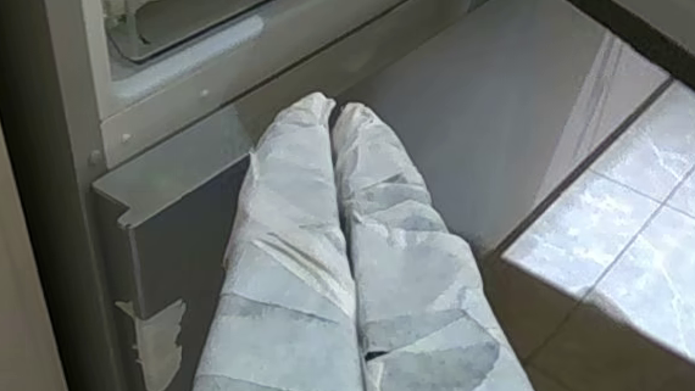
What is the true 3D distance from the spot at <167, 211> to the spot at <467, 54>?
Just about 44.1 cm.
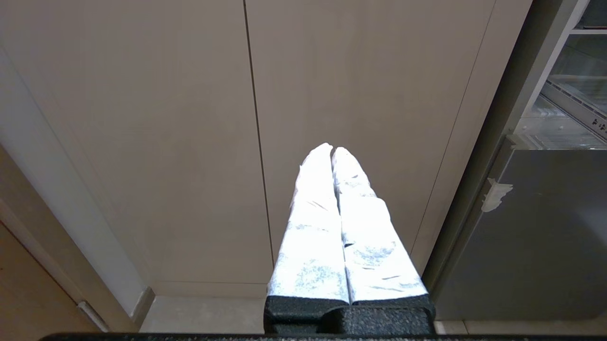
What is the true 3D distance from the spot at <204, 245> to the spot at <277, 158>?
Just about 47.2 cm.
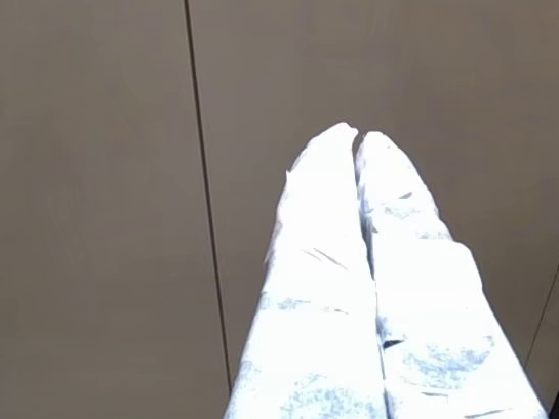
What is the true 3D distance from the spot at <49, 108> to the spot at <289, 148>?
Just about 27.2 cm.
